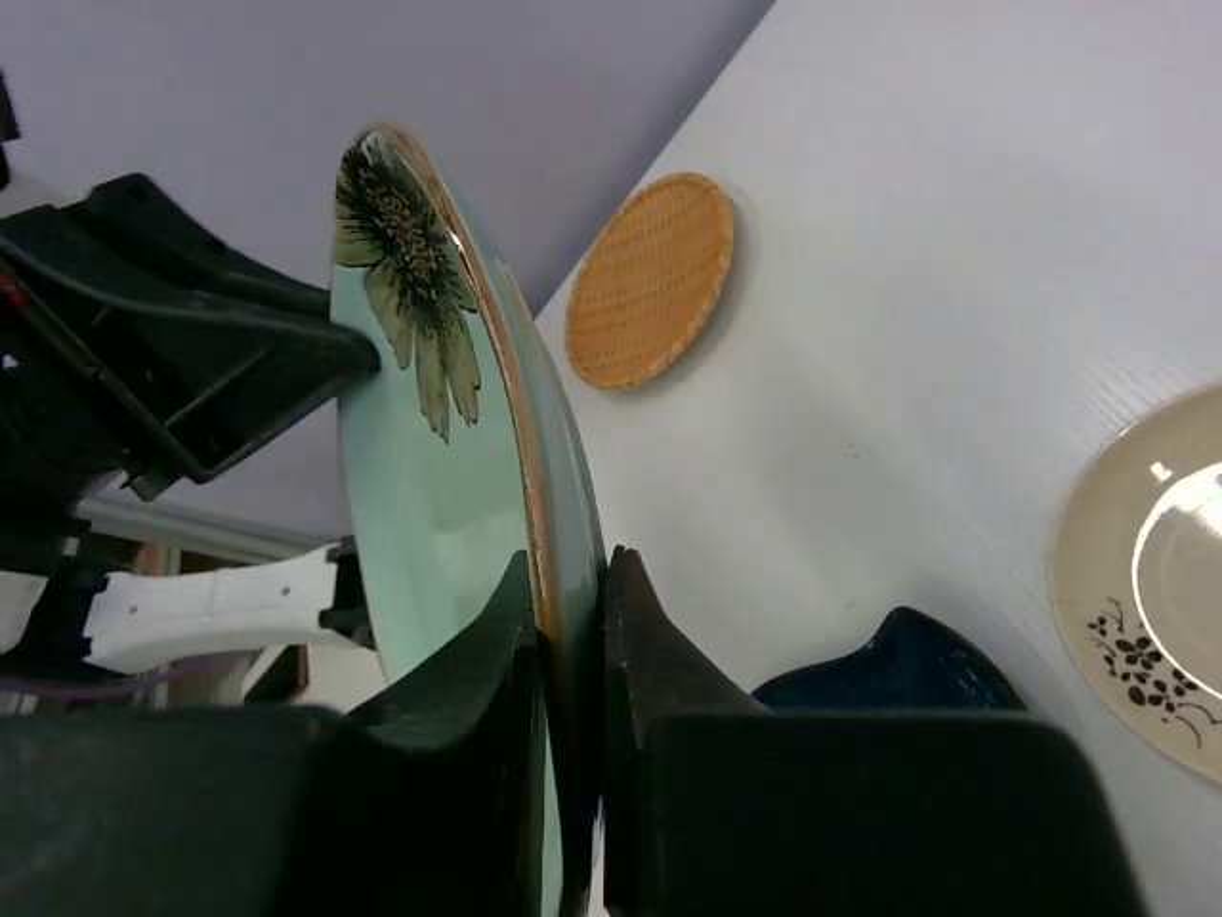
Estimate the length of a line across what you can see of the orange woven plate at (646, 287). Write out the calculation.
Physical span ≈ 16.7 cm
Edge pixels: (600, 386), (700, 176)
Span in the image = √((700 - 600)² + (386 - 176)²) = 233 px
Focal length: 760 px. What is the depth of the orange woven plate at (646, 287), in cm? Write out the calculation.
Depth = focal length × physical span / span in the image = 760 × 16.7 / 233 = 54.5 cm
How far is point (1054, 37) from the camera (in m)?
0.38
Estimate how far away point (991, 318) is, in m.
0.37
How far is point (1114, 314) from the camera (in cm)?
32.6
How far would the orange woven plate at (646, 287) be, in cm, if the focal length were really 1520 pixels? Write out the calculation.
Depth = focal length × physical span / span in the image = 1520 × 16.7 / 233 = 108.9 cm
